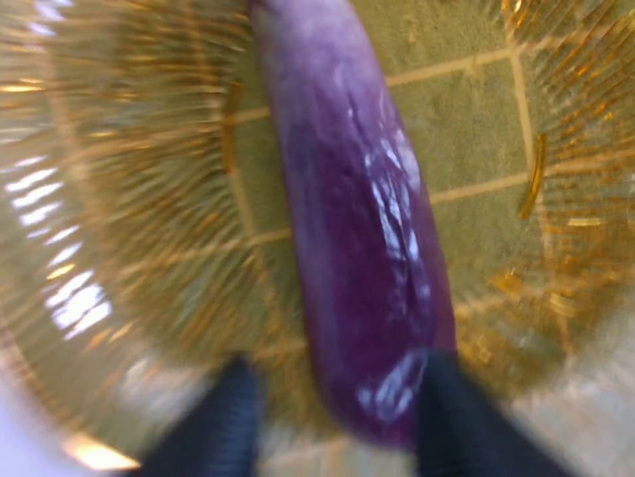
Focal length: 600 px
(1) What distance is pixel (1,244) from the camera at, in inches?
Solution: 7.0 in.
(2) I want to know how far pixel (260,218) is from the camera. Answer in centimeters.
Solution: 19.6 cm.
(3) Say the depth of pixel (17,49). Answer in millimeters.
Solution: 177 mm.
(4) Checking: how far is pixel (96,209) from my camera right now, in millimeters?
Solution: 191 mm.
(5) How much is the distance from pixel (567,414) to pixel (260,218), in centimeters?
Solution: 12.7 cm.
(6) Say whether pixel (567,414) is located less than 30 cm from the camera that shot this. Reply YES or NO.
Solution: YES.
